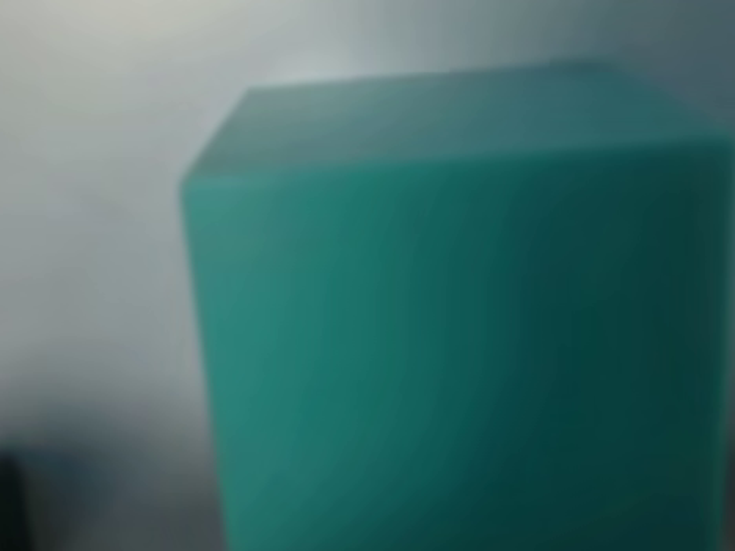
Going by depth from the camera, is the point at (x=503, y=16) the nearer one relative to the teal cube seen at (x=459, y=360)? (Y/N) N.
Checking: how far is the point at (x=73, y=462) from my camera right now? About 11.6 cm.
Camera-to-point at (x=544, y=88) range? About 9.2 cm.
